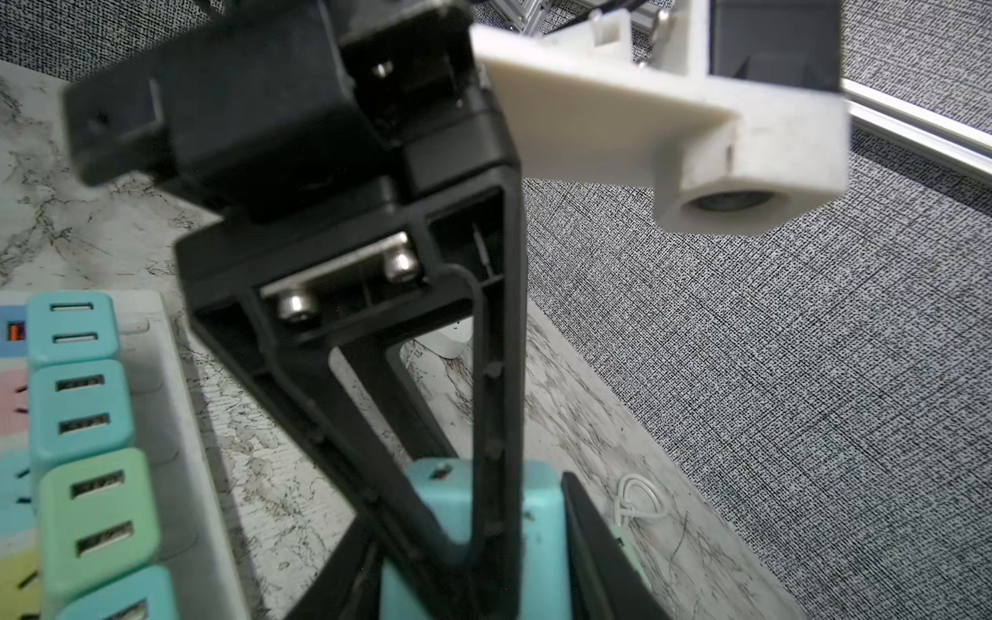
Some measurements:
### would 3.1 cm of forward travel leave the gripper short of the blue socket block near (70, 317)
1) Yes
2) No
1)

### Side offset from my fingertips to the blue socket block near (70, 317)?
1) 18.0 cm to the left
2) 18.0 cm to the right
1)

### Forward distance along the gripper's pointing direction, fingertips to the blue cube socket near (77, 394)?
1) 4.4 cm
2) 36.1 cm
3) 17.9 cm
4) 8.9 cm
1)

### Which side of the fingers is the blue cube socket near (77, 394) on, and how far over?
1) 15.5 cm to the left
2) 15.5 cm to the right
1)

